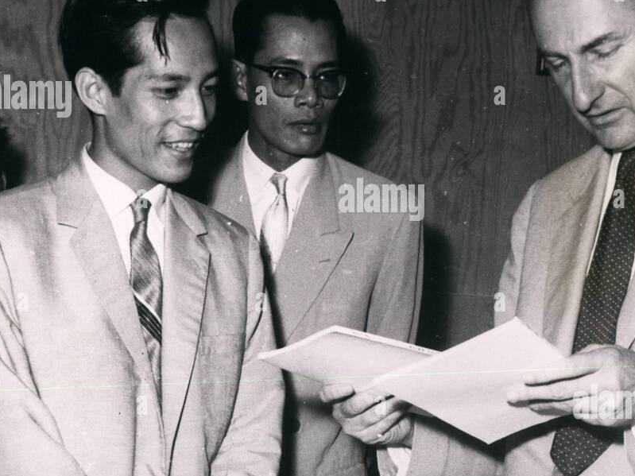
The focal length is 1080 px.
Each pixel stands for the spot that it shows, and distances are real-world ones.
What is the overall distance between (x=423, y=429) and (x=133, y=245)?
596mm

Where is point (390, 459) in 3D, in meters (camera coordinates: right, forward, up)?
(0.13, 1.92, -0.40)

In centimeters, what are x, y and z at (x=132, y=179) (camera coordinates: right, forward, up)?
(-32, 190, 10)

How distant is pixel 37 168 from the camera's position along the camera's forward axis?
76.7 inches

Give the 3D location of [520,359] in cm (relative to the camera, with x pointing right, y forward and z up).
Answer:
(31, 164, -19)

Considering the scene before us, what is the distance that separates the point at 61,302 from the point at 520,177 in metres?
0.85

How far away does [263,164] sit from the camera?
1969 mm

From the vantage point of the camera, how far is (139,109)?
1.89m

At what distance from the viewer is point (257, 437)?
6.16ft

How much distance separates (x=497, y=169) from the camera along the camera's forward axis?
6.57ft

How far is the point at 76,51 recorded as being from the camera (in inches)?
76.6

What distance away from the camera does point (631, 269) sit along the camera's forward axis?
1.84 m

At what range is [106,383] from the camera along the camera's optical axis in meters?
1.84

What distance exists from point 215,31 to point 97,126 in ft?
0.89

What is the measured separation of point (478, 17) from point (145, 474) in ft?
3.32

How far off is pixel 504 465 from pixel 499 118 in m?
0.63

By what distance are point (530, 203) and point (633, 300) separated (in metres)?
0.28

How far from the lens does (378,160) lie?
78.8 inches
